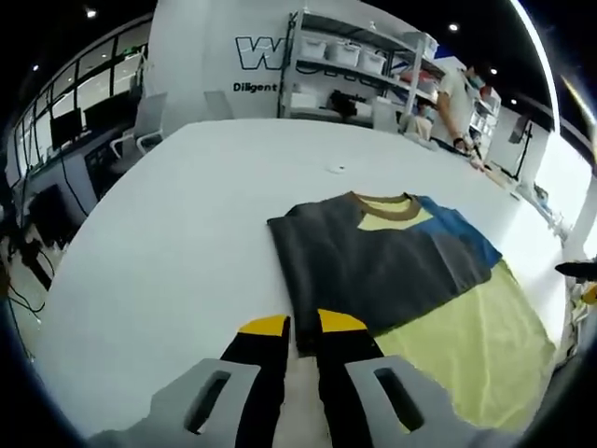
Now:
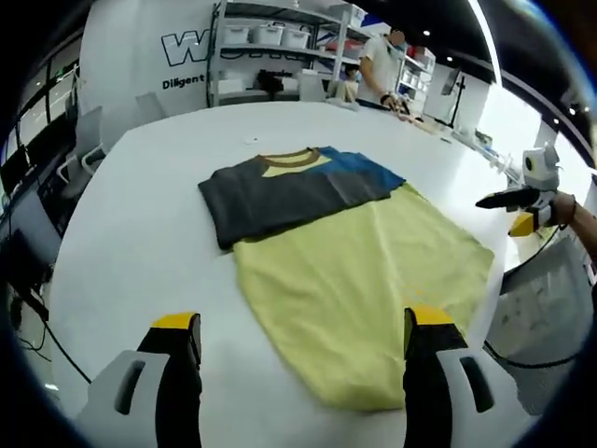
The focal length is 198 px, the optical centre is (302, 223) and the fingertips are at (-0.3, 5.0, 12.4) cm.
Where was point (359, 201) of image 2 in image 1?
[467, 284]
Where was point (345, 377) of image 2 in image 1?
out of view
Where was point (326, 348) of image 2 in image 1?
out of view
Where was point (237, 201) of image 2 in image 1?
[325, 259]
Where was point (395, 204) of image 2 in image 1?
[495, 289]
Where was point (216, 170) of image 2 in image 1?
[296, 205]
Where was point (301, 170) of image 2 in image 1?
[403, 227]
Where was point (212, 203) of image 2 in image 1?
[289, 259]
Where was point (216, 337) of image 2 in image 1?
out of view
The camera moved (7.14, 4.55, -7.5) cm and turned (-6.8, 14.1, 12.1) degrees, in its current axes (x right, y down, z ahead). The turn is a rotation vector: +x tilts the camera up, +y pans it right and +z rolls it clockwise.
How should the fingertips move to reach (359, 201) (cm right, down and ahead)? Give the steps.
In image 1: (467, 284)
Lens distortion: too large to triangulate
Estimated depth ≈ 29.1 cm
Right of the camera ≈ 8.6 cm
Down from the camera ≈ -3.4 cm
From the fingertips = (right, down, depth) - fingertips = (8.6, -3.4, 29.1) - (-0.3, 5.0, 12.4) = (8.9, -8.4, 16.7) cm
Would the fingertips close on that exact spot? no
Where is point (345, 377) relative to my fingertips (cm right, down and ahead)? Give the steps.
In image 1: out of view, so can't triangulate
Estimated depth ≈ 12.0 cm
Right of the camera ≈ 3.5 cm
Down from the camera ≈ 12.3 cm
From the fingertips = (right, down, depth) - fingertips = (3.5, 12.3, 12.0) - (-0.3, 5.0, 12.4) = (3.8, 7.3, -0.4) cm
Would the fingertips close on that exact spot? no
